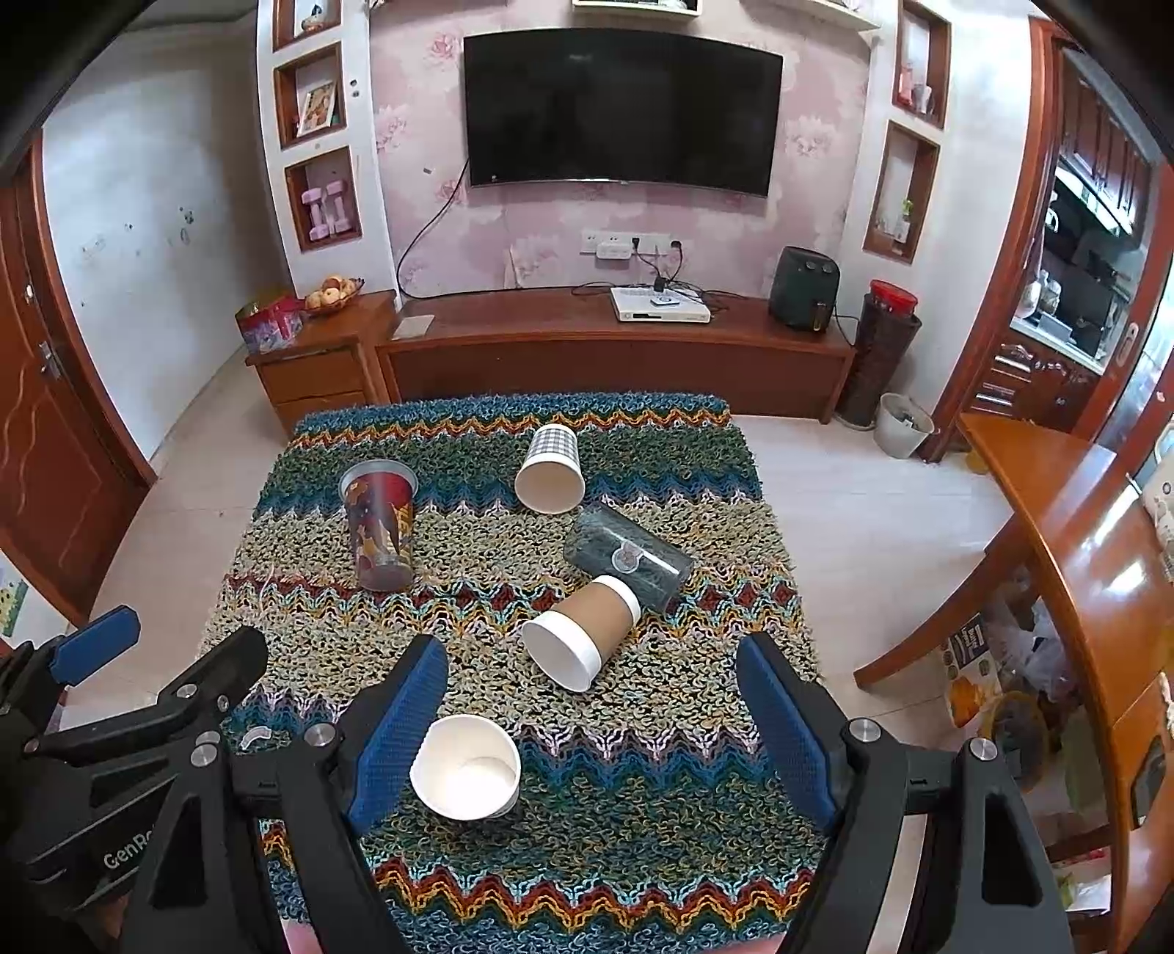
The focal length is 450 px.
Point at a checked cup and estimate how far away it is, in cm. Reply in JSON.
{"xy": [551, 469], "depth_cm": 47.6}
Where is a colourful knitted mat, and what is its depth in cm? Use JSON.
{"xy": [624, 844], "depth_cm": 29.5}
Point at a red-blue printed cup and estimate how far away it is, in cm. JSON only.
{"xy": [380, 528], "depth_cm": 41.9}
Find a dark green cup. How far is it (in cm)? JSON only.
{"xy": [628, 552], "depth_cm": 40.9}
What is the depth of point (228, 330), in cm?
216.1
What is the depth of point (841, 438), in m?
1.75
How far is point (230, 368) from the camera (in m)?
2.28
